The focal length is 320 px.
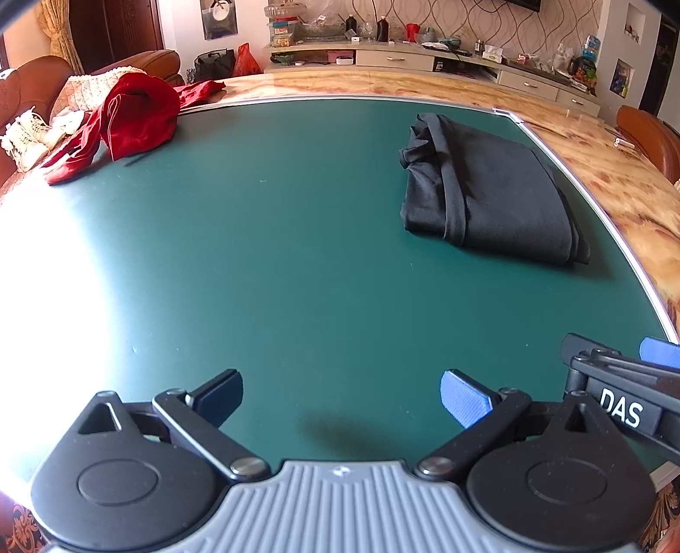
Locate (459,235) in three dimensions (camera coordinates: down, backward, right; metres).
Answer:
(-0.032, -0.228, 0.089)

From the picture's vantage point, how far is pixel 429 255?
236 millimetres

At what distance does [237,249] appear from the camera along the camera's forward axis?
0.242 meters

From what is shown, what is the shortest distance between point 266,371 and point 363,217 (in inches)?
5.93

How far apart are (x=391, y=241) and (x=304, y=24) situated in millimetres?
2002

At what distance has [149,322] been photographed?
7.78 inches

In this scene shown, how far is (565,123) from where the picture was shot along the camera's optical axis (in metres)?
0.556

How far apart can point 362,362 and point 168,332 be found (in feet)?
0.429

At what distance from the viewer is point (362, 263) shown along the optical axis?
0.758 ft

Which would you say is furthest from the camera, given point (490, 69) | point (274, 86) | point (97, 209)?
point (490, 69)

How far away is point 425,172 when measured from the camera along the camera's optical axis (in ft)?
0.875

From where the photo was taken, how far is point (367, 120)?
1.324 feet

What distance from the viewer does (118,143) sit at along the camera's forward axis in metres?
0.352

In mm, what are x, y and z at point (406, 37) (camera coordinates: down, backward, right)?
(-1570, -1644, 423)

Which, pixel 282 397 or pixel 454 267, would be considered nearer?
pixel 282 397

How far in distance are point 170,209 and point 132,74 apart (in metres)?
0.323

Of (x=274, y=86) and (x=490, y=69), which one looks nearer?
(x=274, y=86)

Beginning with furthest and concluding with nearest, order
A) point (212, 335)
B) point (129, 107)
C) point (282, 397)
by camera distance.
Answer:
1. point (129, 107)
2. point (212, 335)
3. point (282, 397)

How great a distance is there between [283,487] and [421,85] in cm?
73.4

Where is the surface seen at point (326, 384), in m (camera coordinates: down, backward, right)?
(0.060, -0.172, -0.008)

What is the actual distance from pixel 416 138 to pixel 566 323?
22.7 cm

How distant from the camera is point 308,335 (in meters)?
0.192

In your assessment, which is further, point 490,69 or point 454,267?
point 490,69
